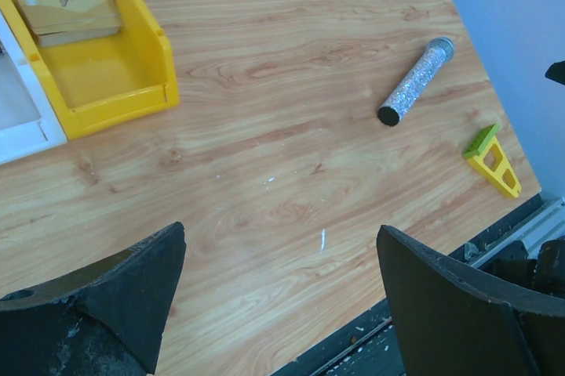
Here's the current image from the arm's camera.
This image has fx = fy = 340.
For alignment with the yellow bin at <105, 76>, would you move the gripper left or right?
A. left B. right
A
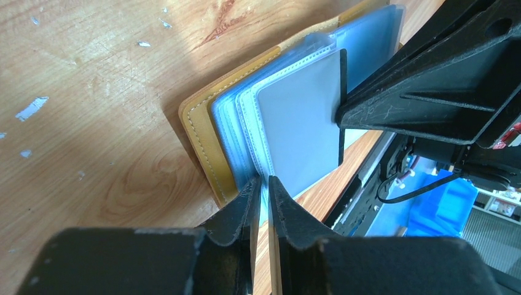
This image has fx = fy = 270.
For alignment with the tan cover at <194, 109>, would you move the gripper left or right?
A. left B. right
A
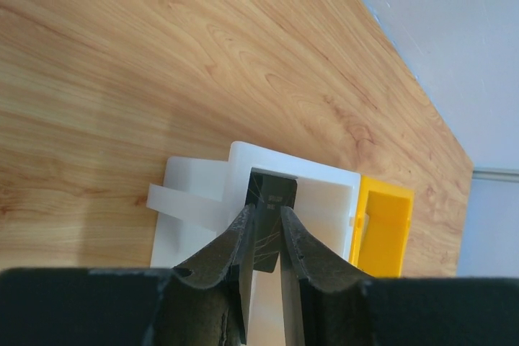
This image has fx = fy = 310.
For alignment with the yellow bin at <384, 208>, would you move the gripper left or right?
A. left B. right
B
